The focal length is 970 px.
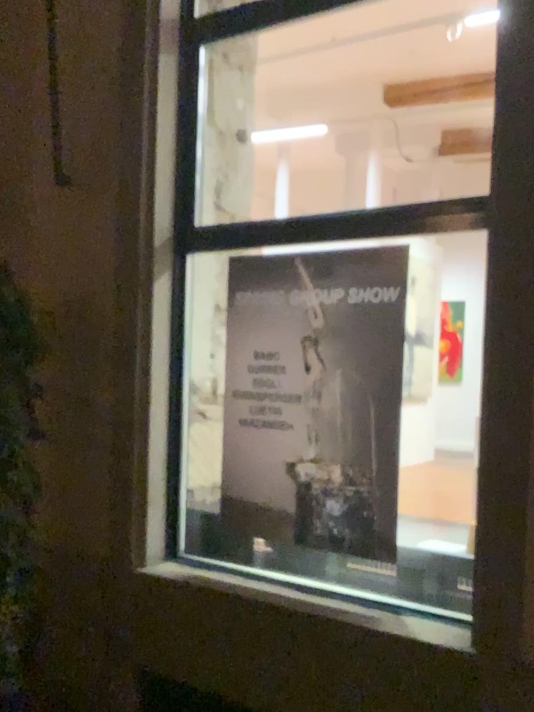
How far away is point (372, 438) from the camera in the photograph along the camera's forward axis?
348 cm

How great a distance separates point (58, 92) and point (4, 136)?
459mm

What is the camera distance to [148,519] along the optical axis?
3.98 metres

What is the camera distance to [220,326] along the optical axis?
4364mm

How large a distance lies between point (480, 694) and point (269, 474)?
1.23 meters

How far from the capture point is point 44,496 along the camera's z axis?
4199 millimetres

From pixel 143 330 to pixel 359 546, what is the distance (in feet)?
4.08

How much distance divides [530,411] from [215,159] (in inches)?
84.2

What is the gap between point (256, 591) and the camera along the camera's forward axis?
3.54m

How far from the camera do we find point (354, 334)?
11.5 ft

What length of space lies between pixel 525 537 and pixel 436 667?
20.9 inches

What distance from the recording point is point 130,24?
407 centimetres

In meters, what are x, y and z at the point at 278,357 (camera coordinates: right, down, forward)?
(0.04, 0.01, 3.79)

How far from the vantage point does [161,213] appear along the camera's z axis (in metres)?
3.95

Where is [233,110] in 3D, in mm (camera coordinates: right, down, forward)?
(-155, -1121, 4470)

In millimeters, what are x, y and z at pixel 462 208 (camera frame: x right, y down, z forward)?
(666, -499, 3370)

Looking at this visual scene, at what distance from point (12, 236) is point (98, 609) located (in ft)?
5.78

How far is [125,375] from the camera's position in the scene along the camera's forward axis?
13.2 ft
